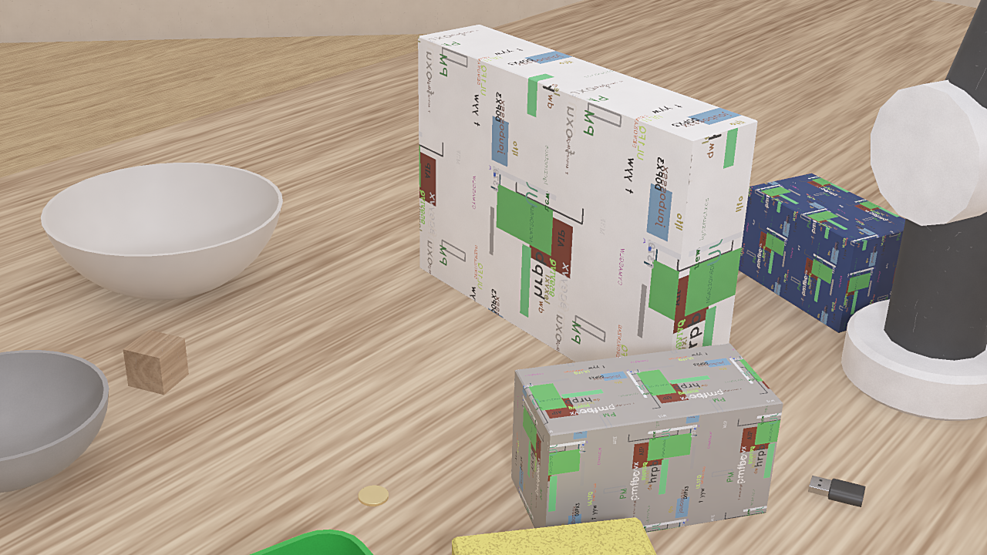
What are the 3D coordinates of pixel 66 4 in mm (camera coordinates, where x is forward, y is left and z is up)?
(3938, 1432, 917)

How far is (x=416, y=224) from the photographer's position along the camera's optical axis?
3.433 feet

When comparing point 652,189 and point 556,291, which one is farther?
point 556,291

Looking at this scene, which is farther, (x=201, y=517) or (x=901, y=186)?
(x=901, y=186)

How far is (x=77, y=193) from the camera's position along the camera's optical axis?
0.951 meters

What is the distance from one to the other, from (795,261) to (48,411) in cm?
55.3

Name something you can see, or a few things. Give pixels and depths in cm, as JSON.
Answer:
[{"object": "coin", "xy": [373, 496], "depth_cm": 69.5}, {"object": "bowl", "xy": [163, 226], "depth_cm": 99.2}]

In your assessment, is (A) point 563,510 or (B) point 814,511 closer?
(A) point 563,510

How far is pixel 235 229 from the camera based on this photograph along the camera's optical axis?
3.224 feet

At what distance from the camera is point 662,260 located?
0.740m

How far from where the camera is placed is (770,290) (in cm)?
94.5

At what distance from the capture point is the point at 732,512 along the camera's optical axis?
68.4cm

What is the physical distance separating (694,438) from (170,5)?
369.5 centimetres

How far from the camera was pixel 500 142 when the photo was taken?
2.746 feet

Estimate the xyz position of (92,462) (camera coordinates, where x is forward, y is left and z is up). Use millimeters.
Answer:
(723, 247, -114)

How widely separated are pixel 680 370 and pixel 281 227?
46.9cm

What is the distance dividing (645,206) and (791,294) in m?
0.238

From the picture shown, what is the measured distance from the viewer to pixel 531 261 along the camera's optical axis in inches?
33.35
